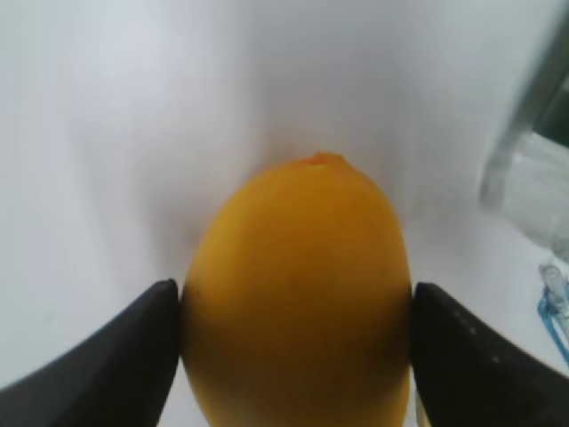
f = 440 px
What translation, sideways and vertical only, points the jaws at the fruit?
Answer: right: 0 millimetres, up: 19 millimetres
